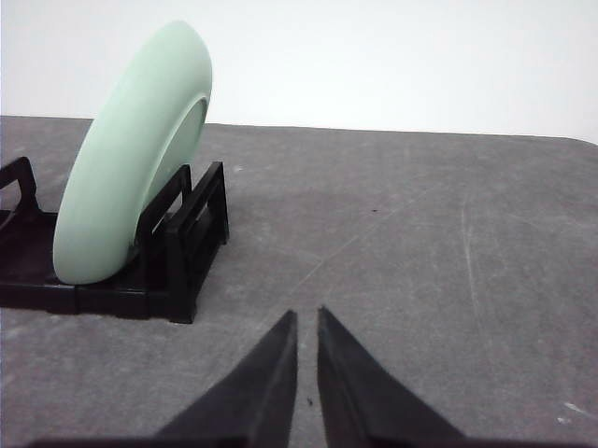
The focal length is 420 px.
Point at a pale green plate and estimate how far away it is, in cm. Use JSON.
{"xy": [144, 134], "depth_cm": 22.9}
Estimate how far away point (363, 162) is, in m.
0.580
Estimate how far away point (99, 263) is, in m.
0.258
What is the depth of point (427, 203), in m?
0.476
